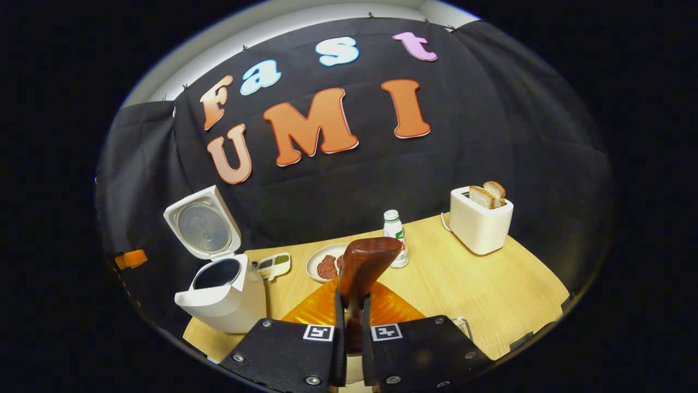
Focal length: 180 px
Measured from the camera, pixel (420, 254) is 51.1 centimeters away.
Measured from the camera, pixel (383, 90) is 58.0 centimeters away.
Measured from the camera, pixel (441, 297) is 31.7 centimeters away.
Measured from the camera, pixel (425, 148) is 66.6 centimeters away.
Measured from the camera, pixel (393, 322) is 7.2 centimeters away.
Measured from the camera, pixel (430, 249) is 51.6 centimeters away.
